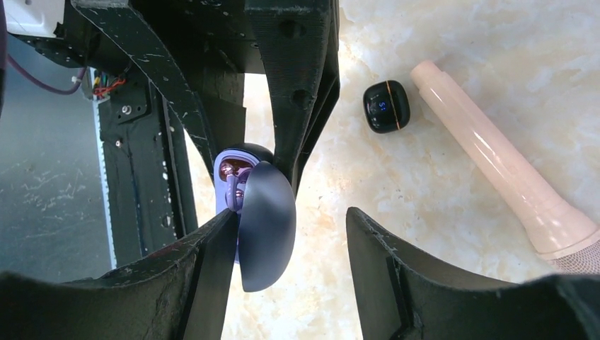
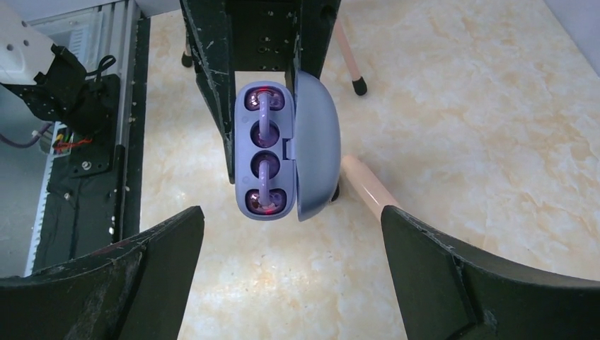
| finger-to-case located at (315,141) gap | 1.7 inches |
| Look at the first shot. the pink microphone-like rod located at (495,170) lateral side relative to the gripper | right |
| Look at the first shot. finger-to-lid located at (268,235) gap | 0.9 inches |
